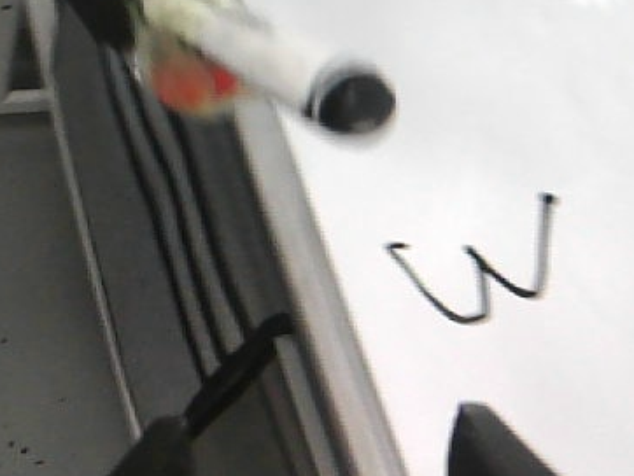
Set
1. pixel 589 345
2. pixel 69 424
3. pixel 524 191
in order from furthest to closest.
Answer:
pixel 69 424 > pixel 524 191 > pixel 589 345

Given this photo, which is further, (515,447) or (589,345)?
(589,345)

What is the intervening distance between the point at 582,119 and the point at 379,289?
0.325 feet

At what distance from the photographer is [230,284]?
49.6 cm

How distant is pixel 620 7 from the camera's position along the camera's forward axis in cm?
30.4

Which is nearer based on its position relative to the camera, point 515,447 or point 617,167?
point 515,447

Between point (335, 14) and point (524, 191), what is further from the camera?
point (335, 14)

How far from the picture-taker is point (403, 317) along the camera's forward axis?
0.329 metres

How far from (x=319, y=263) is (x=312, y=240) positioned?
10mm

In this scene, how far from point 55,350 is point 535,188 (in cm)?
95.3

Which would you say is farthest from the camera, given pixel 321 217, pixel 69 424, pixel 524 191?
pixel 69 424

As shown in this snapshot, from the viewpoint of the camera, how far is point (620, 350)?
28.6 cm

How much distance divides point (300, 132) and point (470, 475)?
0.911 ft

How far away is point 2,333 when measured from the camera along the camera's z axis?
113.3 cm

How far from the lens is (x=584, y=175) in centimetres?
30.1

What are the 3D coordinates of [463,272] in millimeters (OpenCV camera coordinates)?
(55, 13, 319)

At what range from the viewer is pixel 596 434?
28.5 centimetres

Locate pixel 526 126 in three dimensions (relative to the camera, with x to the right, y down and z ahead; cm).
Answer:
(7.7, -4.1, 31.5)

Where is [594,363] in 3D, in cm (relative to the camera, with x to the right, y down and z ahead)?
(9.4, 4.2, 28.9)

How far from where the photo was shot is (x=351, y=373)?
1.092ft

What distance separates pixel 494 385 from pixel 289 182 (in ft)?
0.399

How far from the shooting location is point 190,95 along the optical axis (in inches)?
8.02

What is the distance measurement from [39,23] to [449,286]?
2.104 ft
